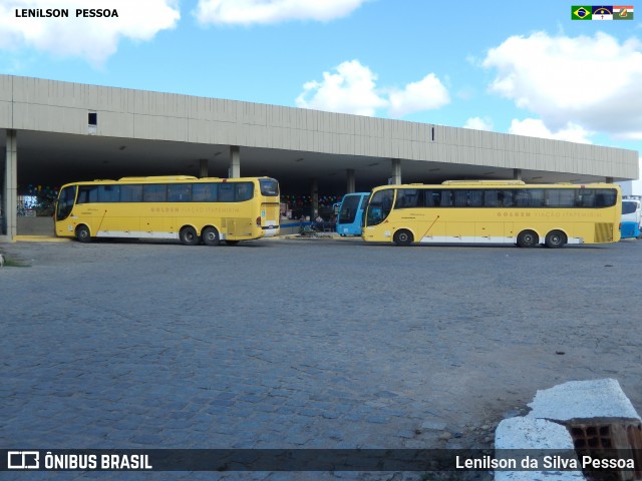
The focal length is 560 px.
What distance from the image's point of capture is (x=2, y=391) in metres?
4.59

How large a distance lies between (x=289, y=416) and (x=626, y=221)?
33.3 metres

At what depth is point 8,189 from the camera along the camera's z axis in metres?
26.7

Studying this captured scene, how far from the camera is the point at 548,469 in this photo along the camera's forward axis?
3.06 meters

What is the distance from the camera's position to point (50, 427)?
12.7 feet

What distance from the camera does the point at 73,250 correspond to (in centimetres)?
2206

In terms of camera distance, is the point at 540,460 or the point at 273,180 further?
the point at 273,180

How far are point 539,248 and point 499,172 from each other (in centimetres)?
2037

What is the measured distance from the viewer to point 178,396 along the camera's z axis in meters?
4.51

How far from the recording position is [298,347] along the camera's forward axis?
613cm

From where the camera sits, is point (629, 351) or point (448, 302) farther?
point (448, 302)

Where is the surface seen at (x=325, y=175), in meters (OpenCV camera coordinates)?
(0.38, -5.44, 47.28)

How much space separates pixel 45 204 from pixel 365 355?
164 feet

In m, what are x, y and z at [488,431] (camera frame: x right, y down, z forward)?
(1.14, 1.30, 3.83)

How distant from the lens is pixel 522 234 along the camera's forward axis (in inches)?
970

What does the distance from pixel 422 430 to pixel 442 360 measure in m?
1.87

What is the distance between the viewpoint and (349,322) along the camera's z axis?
7543mm

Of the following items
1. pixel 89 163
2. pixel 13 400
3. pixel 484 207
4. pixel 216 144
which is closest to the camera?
pixel 13 400

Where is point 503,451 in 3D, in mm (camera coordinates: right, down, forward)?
(1057, 1226, 3266)

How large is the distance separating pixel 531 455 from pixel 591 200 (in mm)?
23287

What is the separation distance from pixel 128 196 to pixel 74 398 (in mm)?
23381

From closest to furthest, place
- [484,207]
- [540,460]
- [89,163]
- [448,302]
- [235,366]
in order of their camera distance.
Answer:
1. [540,460]
2. [235,366]
3. [448,302]
4. [484,207]
5. [89,163]

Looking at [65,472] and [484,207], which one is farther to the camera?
[484,207]
